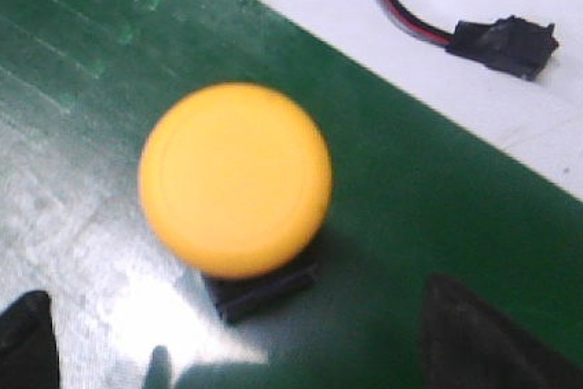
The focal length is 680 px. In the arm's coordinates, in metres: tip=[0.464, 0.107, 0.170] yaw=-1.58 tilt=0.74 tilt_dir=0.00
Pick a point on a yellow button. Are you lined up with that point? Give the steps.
Yellow button: at (237, 172)
Where the gripper would land if lowered straight down: (251, 368)
Offset right in the picture ~ -0.001 m
Offset up in the picture ~ 0.034 m
Picture right, in the arm's axes = (cos(yaw), sin(yaw)) = (cos(-1.58), sin(-1.58)) = (-0.009, -1.000)
Picture up, in the arm's axes = (-sin(yaw), cos(yaw)) = (1.000, -0.009)
Move = offset right * picture right + offset up * picture up = -0.001 * (-0.009, -1.000) + 0.034 * (1.000, -0.009) = (0.034, 0.001) m
New position = tip + move = (0.464, 0.107) + (0.034, 0.001) = (0.498, 0.108) m
Distance to move = sqrt(0.034**2 + 0.001**2) = 0.034 m
Lined up (within 0.02 m)? 0.034 >= 0.02, so no
